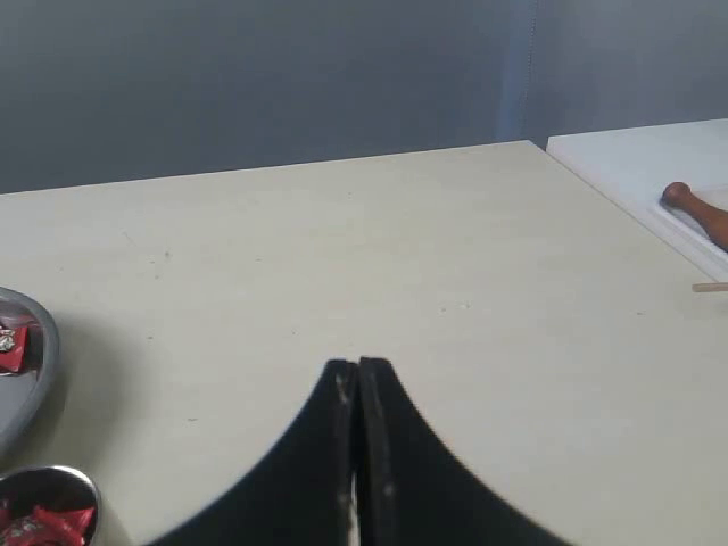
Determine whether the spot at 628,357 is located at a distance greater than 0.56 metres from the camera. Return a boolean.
False
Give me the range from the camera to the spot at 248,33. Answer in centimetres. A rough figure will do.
81 centimetres.
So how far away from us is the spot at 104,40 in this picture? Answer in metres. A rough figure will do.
0.77 metres.
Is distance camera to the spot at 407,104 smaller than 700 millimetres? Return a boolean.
False
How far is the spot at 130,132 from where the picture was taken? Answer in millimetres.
838 millimetres.
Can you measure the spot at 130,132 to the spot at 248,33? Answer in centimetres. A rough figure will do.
23 centimetres.
